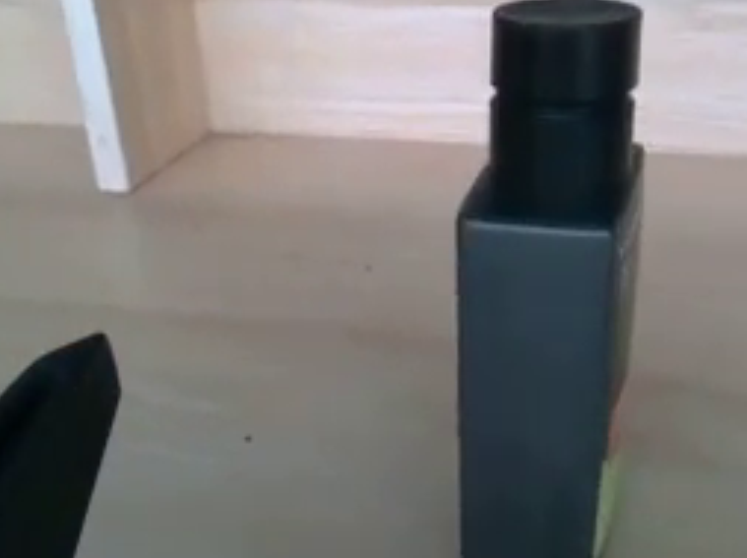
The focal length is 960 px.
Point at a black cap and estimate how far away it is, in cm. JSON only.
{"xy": [565, 36], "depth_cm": 19.2}
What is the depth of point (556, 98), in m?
0.197
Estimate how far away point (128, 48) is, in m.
0.496
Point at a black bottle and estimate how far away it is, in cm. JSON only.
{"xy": [553, 205], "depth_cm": 20.5}
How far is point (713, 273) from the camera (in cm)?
40.4
